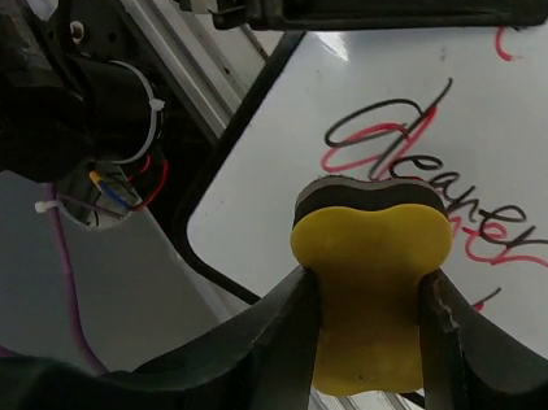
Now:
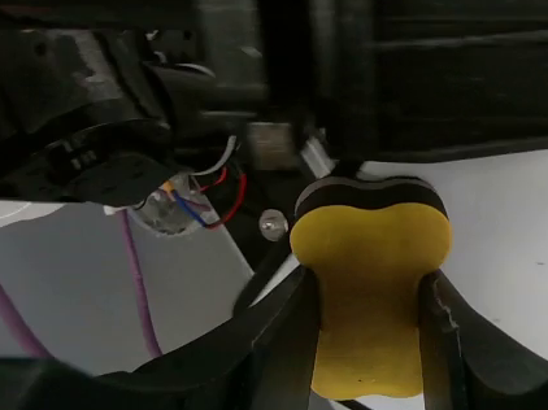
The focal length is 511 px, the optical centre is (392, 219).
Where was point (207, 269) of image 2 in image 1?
[134, 256]
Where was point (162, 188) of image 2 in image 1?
[90, 177]
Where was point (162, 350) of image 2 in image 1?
[93, 343]
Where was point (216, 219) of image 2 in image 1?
[139, 201]
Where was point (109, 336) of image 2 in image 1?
[40, 336]
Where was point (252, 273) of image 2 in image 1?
[176, 255]
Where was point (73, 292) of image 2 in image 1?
[3, 295]
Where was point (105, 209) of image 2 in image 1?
[35, 206]
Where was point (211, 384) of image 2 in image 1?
on the gripper
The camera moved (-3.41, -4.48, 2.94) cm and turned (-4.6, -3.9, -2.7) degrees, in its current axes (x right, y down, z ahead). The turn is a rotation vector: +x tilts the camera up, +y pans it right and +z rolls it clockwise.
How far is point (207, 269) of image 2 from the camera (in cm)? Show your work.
Same point in image 1: (134, 256)
Lens distortion: small
Without the rotation = (134, 256) rotated by (4.6, 3.9, 2.7) degrees = (176, 203)
Disparity in y = 203 - 269 = -66 px
Pixels from centre = 203 - 219 = -16 px
Depth = (focal length * move down - pixels from centre * move ahead) / disparity = (511 * (-4.48) - (-16) * 2.94) / (-66) = (-2289.28 - (-47.04)) / (-66) = -2242.24 / (-66) = 34.0 cm
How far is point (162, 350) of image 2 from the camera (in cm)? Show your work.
Same point in image 1: (93, 343)
Lens distortion: small
Without the rotation = (93, 343) rotated by (4.6, 3.9, 2.7) degrees = (138, 284)
Disparity in y = 284 - 350 = -66 px
Pixels from centre = 284 - 219 = 65 px
Depth = (focal length * move down - pixels from centre * move ahead) / disparity = (511 * (-4.48) - 65 * 2.94) / (-66) = (-2289.28 - 191.1) / (-66) = -2480.38 / (-66) = 37.6 cm
